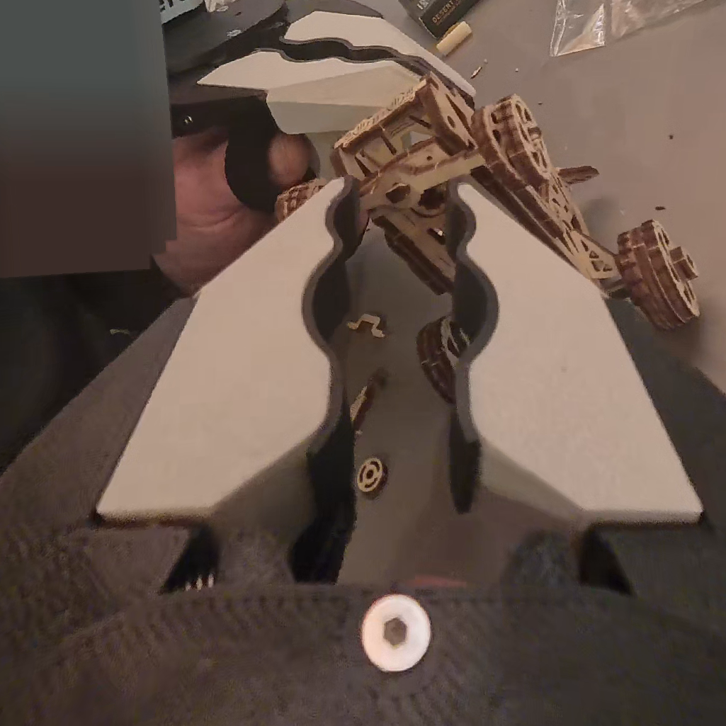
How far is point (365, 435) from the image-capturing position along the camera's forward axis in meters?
0.255

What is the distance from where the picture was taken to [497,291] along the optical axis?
0.094 meters

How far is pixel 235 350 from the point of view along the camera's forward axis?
0.086 m

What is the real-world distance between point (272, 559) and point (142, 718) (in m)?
0.016

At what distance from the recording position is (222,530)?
0.069m

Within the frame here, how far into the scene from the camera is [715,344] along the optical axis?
0.164 meters

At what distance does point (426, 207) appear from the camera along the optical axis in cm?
14.8

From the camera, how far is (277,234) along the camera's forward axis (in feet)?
0.353

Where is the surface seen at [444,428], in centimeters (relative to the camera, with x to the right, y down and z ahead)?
(3.2, 2.2, 22.6)

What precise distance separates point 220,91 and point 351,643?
17.8cm

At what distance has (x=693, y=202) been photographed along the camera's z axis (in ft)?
0.610

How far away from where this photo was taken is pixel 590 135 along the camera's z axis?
23.4 cm

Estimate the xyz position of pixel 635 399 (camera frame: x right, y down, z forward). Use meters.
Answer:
(0.037, 0.004, 0.077)

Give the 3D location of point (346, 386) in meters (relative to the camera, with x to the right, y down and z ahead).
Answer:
(-0.007, 0.007, 0.279)
